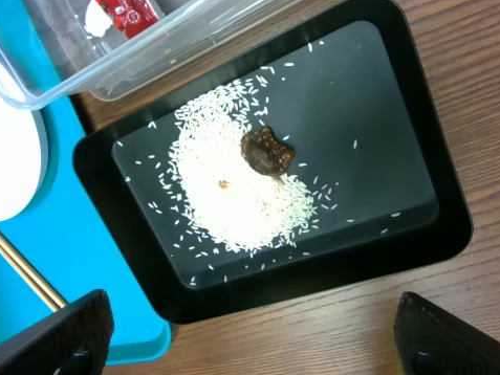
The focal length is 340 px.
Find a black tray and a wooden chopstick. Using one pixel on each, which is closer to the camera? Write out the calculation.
Black tray: at (351, 95), depth ≈ 25.4 cm
Wooden chopstick: at (35, 280), depth ≈ 38.3 cm
Depths: 25.4 < 38.3
Closer to the camera: black tray
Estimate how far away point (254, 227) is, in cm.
30.6
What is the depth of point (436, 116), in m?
0.21
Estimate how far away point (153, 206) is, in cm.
32.4
